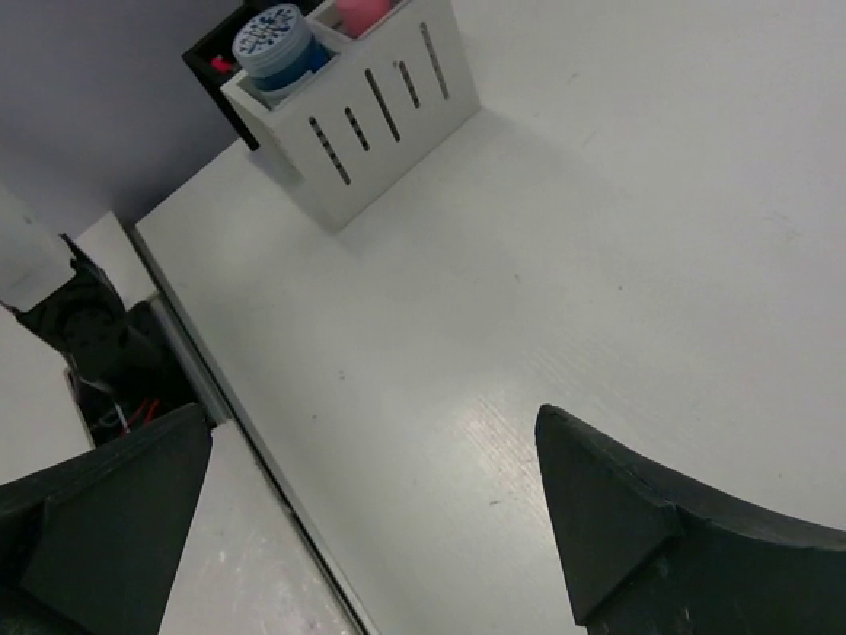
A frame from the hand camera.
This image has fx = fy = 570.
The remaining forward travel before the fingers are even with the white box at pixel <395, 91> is 408 millimeters.
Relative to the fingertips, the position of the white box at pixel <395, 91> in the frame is higher.
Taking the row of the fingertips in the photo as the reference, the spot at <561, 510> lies below it.
